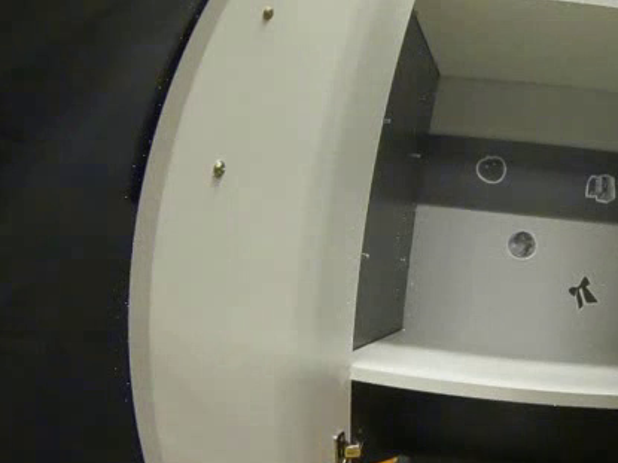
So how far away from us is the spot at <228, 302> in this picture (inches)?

around 9.3 inches

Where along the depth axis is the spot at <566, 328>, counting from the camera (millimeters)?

around 548 millimeters

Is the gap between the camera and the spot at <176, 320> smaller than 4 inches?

nope

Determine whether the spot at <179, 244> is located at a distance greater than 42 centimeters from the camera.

nope

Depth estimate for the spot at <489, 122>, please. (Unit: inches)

around 24.0 inches

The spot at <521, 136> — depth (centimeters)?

around 59.0 centimeters

